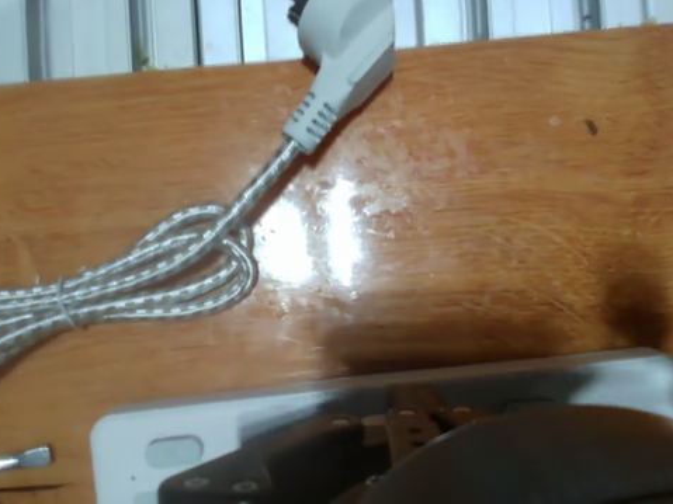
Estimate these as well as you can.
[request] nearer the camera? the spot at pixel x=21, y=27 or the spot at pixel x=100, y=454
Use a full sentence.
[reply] Of the spot at pixel x=21, y=27 and the spot at pixel x=100, y=454, the lower depth value goes to the spot at pixel x=100, y=454.
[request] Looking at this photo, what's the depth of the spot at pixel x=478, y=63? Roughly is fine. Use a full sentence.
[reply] The spot at pixel x=478, y=63 appears at a camera distance of 0.26 m.
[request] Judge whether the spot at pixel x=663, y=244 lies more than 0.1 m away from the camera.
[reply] Yes
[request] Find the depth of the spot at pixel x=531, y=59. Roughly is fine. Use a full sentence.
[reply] In camera coordinates, the spot at pixel x=531, y=59 has a depth of 0.26 m.
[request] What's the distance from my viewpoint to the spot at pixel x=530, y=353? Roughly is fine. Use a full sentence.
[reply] From where the picture was taken, the spot at pixel x=530, y=353 is about 0.26 m away.
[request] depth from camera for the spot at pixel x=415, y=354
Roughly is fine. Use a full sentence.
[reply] In camera coordinates, the spot at pixel x=415, y=354 has a depth of 0.26 m.
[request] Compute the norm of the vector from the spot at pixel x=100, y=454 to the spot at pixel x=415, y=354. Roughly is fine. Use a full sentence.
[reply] The spot at pixel x=415, y=354 lies at a distance from the spot at pixel x=100, y=454 of about 0.13 m.
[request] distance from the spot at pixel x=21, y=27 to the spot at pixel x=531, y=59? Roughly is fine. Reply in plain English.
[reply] Straight-line distance, the spot at pixel x=21, y=27 to the spot at pixel x=531, y=59: 0.21 m.
